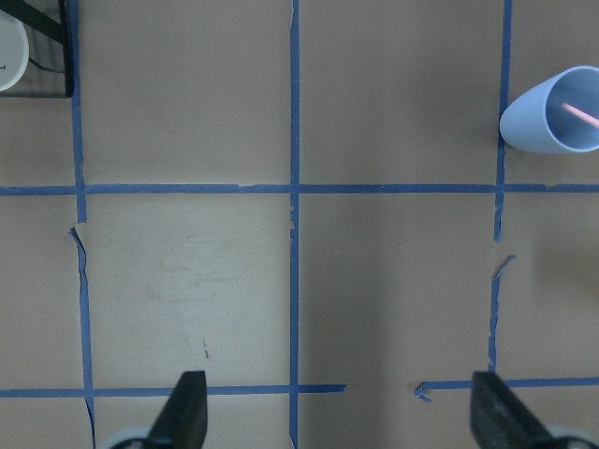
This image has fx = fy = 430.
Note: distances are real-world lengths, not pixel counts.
Euclidean distance pixel [84, 86] to pixel [444, 209]: 428 millimetres.
estimated depth of pixel [444, 209]: 506 millimetres.
pixel [320, 106] camera range: 489 millimetres.
pixel [254, 138] distance from pixel [320, 106]: 84 millimetres.
depth reading for pixel [382, 265]: 509 millimetres.
line length pixel [382, 265] to pixel [464, 124]: 188 millimetres.
camera range to pixel [254, 138]: 489 millimetres.
